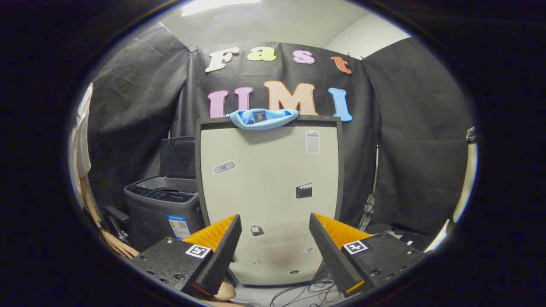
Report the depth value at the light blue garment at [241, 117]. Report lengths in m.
0.299
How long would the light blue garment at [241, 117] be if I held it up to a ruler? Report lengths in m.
0.148
